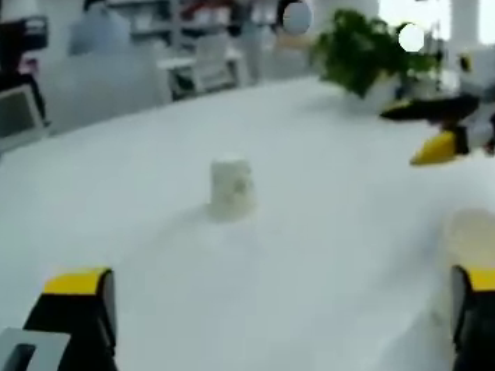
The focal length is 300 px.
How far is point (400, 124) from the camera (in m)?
0.740
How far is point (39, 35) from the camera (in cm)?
201.4
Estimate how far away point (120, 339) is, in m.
0.209
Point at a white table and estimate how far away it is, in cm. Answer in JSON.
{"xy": [260, 360], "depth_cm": 20.2}
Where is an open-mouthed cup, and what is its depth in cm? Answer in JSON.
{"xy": [484, 237], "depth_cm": 18.5}
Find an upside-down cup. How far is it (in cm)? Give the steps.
Position in the image: (232, 188)
Endpoints: (211, 189), (253, 189)
Size in the image = 253 − 211 = 42 px
True size ≈ 5.7 cm
Depth = focal length × true size ÷ size in the image = 300 × 5.7 ÷ 42 = 40.7 cm
